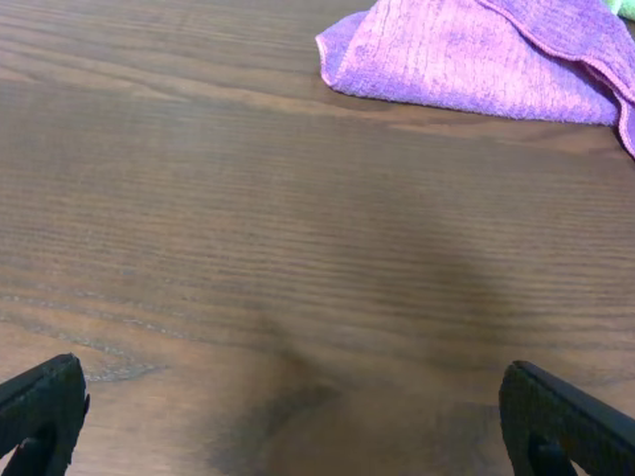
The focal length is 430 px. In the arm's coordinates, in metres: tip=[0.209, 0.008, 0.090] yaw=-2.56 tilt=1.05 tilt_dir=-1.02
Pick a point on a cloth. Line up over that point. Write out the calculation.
Cloth: pixel (491, 60)
Spot straight below the gripper: (275, 462)
Offset right in the image ≈ 0.139 m
Offset up in the image ≈ 0.239 m
Image right, in the arm's axes = (cos(yaw), sin(yaw)) = (cos(-2.56), sin(-2.56)) = (-0.836, -0.549)
Image up, in the arm's axes = (-sin(yaw), cos(yaw)) = (0.549, -0.836)
Move = offset right × image right + offset up × image up = 0.139 × (-0.836, -0.549) + 0.239 × (0.549, -0.836) = (0.015, -0.276) m
Target = tip + move = (0.209, 0.008) + (0.015, -0.276) = (0.224, -0.268) m
Length of the move = √(0.015² + (-0.276)²) = 0.276 m
Lined up already (within 0.02 m)? 0.276 ≥ 0.02, so no
